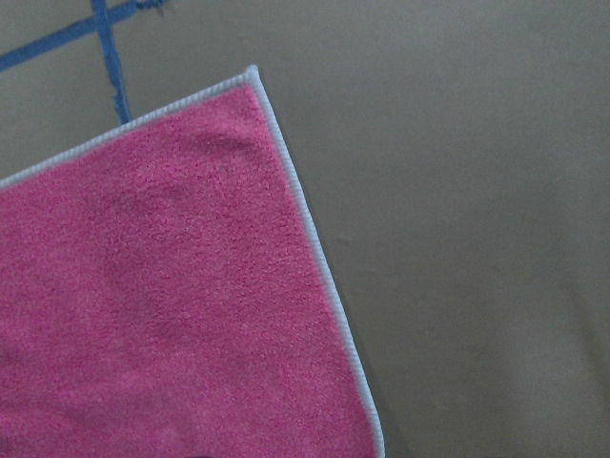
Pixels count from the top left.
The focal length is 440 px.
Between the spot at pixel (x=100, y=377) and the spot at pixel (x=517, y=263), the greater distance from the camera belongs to the spot at pixel (x=100, y=377).
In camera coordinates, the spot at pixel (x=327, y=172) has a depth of 23.7 centimetres.
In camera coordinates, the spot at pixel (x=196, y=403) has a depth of 24.5 centimetres.
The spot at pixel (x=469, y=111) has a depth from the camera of 22.2 centimetres.
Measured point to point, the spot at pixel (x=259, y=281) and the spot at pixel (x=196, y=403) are 7.7 centimetres apart.
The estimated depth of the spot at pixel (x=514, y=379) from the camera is 21.5 centimetres.
